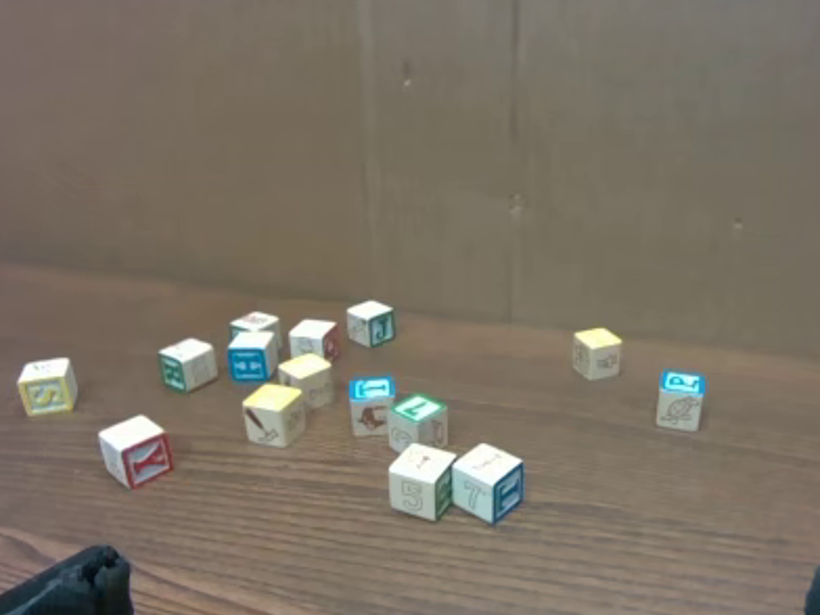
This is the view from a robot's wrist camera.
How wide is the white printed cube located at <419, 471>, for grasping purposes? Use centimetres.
Around 3.5 cm.
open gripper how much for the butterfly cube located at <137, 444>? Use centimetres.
Around 4.0 cm.
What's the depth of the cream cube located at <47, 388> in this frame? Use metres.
Around 0.496 m.
